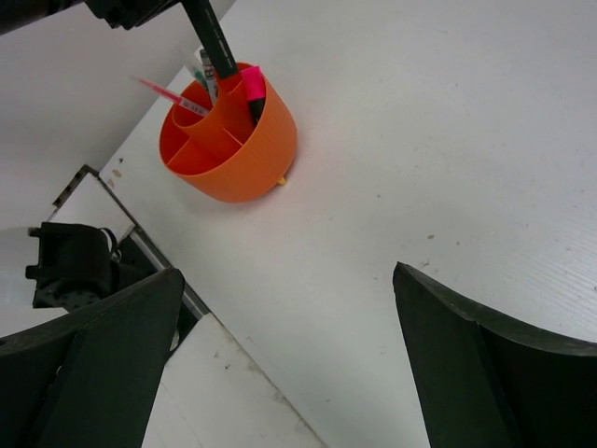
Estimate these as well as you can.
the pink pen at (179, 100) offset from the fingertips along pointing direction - 27.7 centimeters
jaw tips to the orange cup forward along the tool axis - 20.2 centimeters
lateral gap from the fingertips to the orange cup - left by 6.2 centimeters
